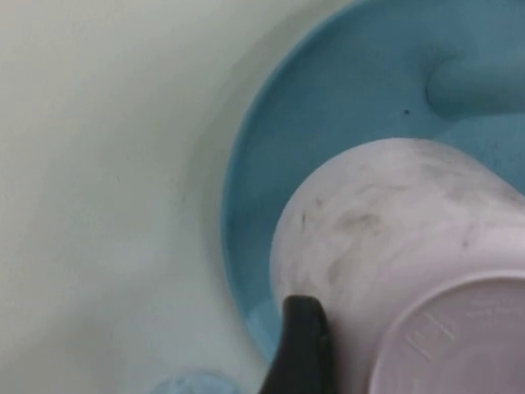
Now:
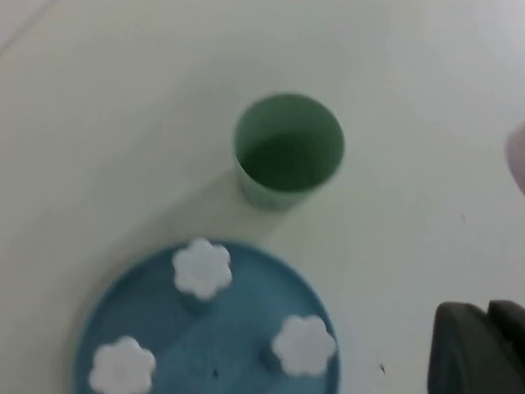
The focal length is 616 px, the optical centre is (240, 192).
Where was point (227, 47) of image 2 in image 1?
out of view
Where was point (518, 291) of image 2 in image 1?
out of view
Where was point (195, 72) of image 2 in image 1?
out of view
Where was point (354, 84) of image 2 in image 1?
out of view
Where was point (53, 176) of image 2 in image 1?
out of view
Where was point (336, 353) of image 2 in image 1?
out of view
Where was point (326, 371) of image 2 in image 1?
out of view
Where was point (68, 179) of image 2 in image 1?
out of view
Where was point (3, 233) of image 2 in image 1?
out of view
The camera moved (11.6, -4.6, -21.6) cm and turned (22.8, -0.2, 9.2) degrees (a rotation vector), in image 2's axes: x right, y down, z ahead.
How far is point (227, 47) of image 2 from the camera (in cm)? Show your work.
Same point in image 1: out of view, so can't triangulate
Depth: about 56.8 cm
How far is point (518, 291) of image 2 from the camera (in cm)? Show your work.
Same point in image 1: out of view, so can't triangulate
Depth: about 49.7 cm
